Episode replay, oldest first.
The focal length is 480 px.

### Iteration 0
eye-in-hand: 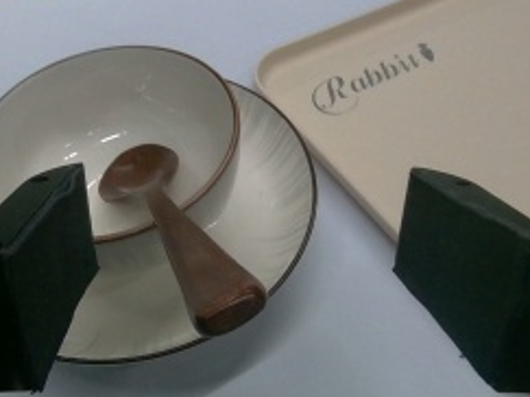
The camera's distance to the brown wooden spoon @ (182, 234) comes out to 13.5 centimeters.

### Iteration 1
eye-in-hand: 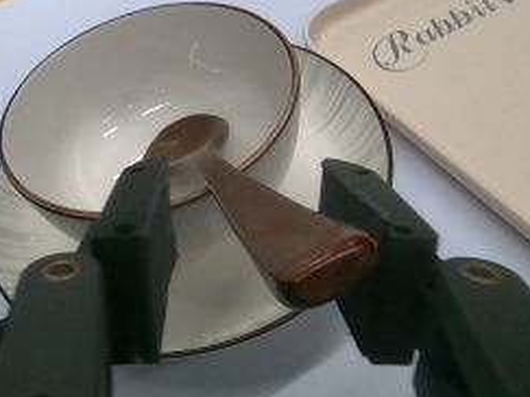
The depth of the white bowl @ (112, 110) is 21.6 centimeters.
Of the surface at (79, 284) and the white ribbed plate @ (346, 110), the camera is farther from the white ribbed plate @ (346, 110).

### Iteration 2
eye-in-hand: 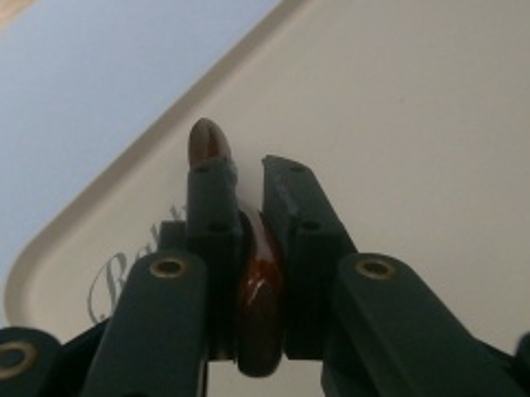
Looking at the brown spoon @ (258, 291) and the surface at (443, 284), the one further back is the surface at (443, 284).
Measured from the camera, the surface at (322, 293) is 8.8 centimeters away.
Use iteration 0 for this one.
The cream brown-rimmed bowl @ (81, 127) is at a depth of 23.6 centimeters.

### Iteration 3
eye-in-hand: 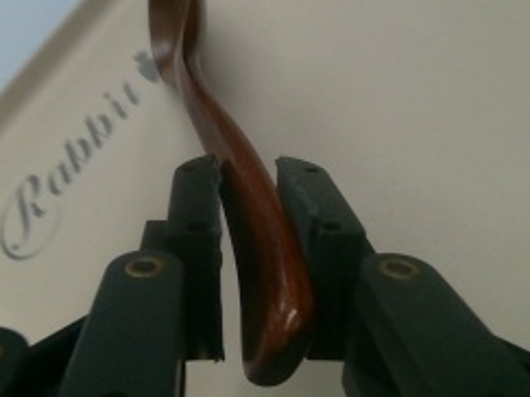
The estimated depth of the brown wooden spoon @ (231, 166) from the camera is 11.0 centimeters.
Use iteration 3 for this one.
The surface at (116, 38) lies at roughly 21.3 centimeters from the camera.
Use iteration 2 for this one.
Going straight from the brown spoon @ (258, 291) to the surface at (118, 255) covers 15.1 centimeters.
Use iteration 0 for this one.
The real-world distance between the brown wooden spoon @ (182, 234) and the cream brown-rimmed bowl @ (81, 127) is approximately 13.2 centimeters.
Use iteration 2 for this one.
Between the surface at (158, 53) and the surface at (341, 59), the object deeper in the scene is the surface at (158, 53).
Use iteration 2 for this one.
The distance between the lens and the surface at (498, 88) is 22.8 centimeters.
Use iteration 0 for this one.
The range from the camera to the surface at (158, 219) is 15.1 centimeters.
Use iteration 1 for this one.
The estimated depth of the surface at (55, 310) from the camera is 6.4 centimeters.
